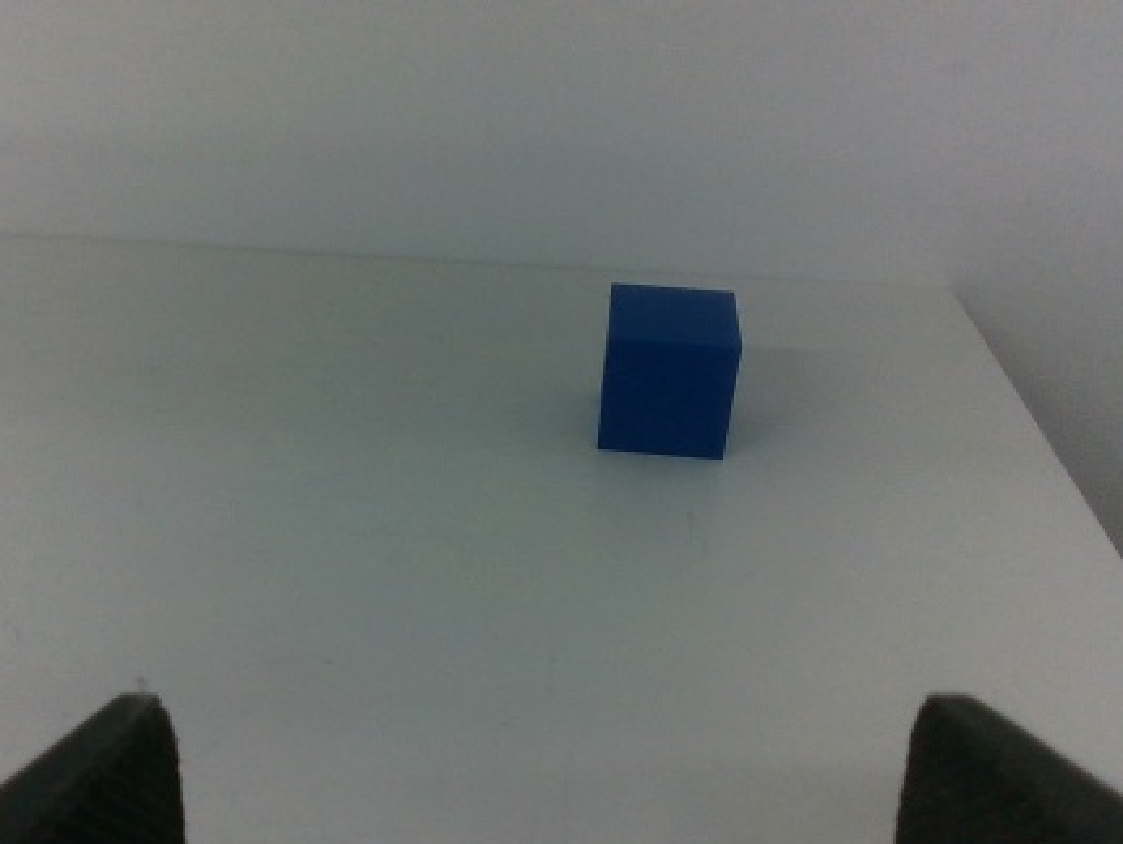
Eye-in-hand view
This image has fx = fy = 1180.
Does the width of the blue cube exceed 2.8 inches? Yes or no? No.
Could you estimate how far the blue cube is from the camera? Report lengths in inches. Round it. 18 inches.
